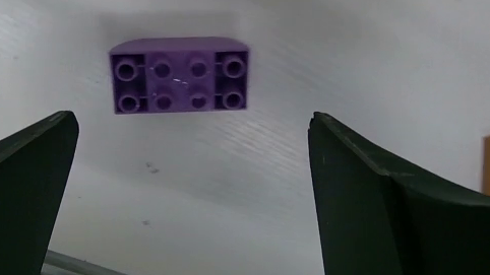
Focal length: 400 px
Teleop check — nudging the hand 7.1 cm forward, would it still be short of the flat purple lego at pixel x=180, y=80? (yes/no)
no
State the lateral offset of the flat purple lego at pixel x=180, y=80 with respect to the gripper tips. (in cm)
0.2 cm to the left
